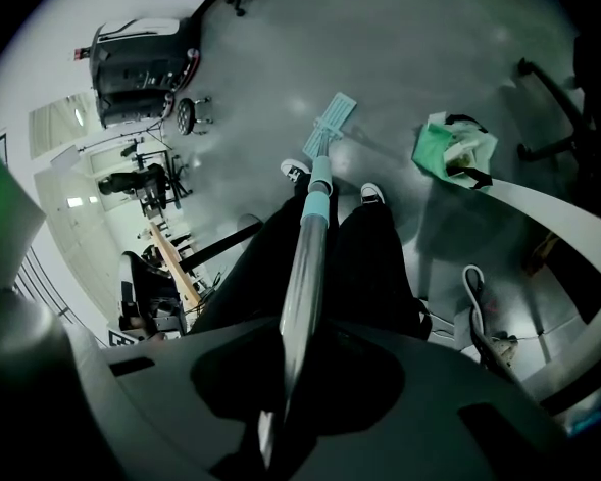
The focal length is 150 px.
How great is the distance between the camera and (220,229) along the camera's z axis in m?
1.78

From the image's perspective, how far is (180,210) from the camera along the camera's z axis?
8.719ft

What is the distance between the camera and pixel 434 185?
511 mm

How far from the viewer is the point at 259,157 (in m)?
0.97

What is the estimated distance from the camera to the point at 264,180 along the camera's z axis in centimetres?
103.4

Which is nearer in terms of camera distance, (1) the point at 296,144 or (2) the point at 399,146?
(2) the point at 399,146

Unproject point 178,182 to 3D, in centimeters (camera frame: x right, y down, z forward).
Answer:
(-178.0, -84.2, 181.1)

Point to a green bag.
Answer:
[456,150]

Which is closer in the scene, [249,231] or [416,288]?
[416,288]

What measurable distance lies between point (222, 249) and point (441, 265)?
133.2 cm

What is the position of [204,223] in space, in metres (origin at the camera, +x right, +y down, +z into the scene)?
(-1.410, -0.253, 2.044)

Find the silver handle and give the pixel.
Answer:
(308, 274)

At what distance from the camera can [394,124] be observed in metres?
0.49

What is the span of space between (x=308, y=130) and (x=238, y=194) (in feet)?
2.76

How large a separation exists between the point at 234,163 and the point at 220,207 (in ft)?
1.97

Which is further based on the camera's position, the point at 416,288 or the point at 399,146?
the point at 416,288

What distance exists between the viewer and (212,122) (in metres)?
1.06

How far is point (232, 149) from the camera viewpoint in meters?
1.08

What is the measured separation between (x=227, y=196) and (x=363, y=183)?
4.123 feet
